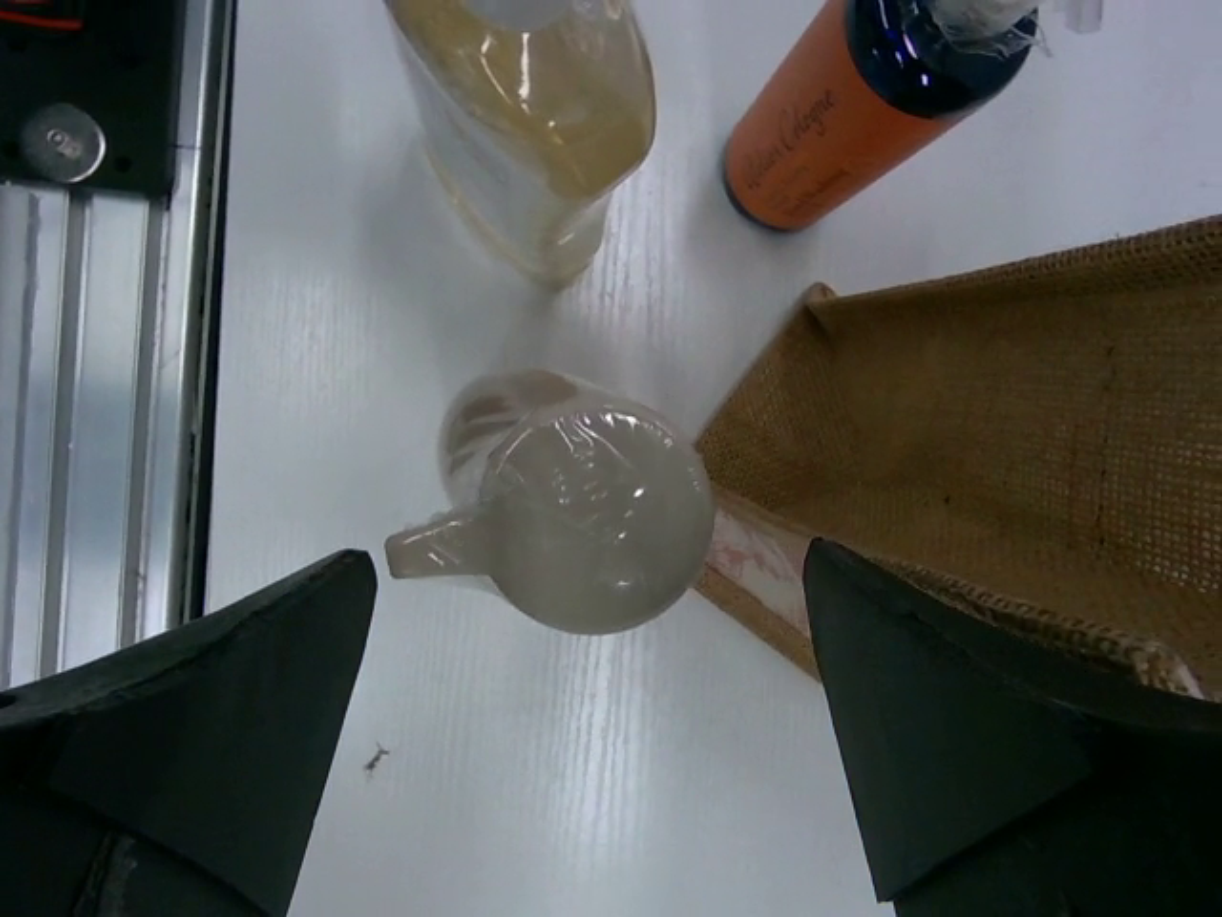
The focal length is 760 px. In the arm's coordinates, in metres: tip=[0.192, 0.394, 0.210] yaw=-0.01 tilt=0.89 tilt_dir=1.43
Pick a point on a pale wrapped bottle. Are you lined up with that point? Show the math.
Pale wrapped bottle: pixel (596, 501)
Spot straight below the gripper: (588, 561)
Offset right in the picture ~ 0.002 m
Offset up in the picture ~ 0.012 m
Picture right, in the arm's axes = (cos(yaw), sin(yaw)) = (cos(-0.01), sin(-0.01)) = (1.000, -0.010)
Picture up, in the arm's axes = (-sin(yaw), cos(yaw)) = (0.010, 1.000)
Move = offset right * picture right + offset up * picture up = 0.002 * (1.000, -0.010) + 0.012 * (0.010, 1.000) = (0.002, 0.012) m
New position = tip + move = (0.192, 0.394) + (0.002, 0.012) = (0.194, 0.406) m
Distance to move = sqrt(0.002**2 + 0.012**2) = 0.012 m
Lined up (within 0.02 m)? 0.012 < 0.02, so yes
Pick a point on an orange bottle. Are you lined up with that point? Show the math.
Orange bottle: pixel (821, 134)
Spot straight below the gripper: (588, 561)
Offset right in the picture ~ 0.088 m
Offset up in the picture ~ 0.125 m
Picture right, in the arm's axes = (cos(yaw), sin(yaw)) = (cos(-0.01), sin(-0.01)) = (1.000, -0.010)
Picture up, in the arm's axes = (-sin(yaw), cos(yaw)) = (0.010, 1.000)
Move = offset right * picture right + offset up * picture up = 0.088 * (1.000, -0.010) + 0.125 * (0.010, 1.000) = (0.089, 0.124) m
New position = tip + move = (0.192, 0.394) + (0.089, 0.124) = (0.281, 0.518) m
Distance to move = sqrt(0.089**2 + 0.124**2) = 0.153 m
Lined up (within 0.02 m)? 0.153 >= 0.02, so no
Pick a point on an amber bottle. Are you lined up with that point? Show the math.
Amber bottle: pixel (526, 106)
Spot straight below the gripper: (588, 561)
Offset right in the picture ~ -0.010 m
Offset up in the picture ~ 0.106 m
Picture right, in the arm's axes = (cos(yaw), sin(yaw)) = (cos(-0.01), sin(-0.01)) = (1.000, -0.010)
Picture up, in the arm's axes = (-sin(yaw), cos(yaw)) = (0.010, 1.000)
Move = offset right * picture right + offset up * picture up = -0.010 * (1.000, -0.010) + 0.106 * (0.010, 1.000) = (-0.009, 0.106) m
New position = tip + move = (0.192, 0.394) + (-0.009, 0.106) = (0.183, 0.500) m
Distance to move = sqrt((-0.009)**2 + 0.106**2) = 0.106 m
Lined up (within 0.02 m)? 0.106 >= 0.02, so no
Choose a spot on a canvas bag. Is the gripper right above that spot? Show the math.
Canvas bag: pixel (993, 440)
Spot straight below the gripper: (588, 561)
Offset right in the picture ~ 0.116 m
Offset up in the picture ~ 0.024 m
Picture right, in the arm's axes = (cos(yaw), sin(yaw)) = (cos(-0.01), sin(-0.01)) = (1.000, -0.010)
Picture up, in the arm's axes = (-sin(yaw), cos(yaw)) = (0.010, 1.000)
Move = offset right * picture right + offset up * picture up = 0.116 * (1.000, -0.010) + 0.024 * (0.010, 1.000) = (0.116, 0.023) m
New position = tip + move = (0.192, 0.394) + (0.116, 0.023) = (0.308, 0.417) m
Distance to move = sqrt(0.116**2 + 0.023**2) = 0.118 m
Lined up (within 0.02 m)? 0.118 >= 0.02, so no
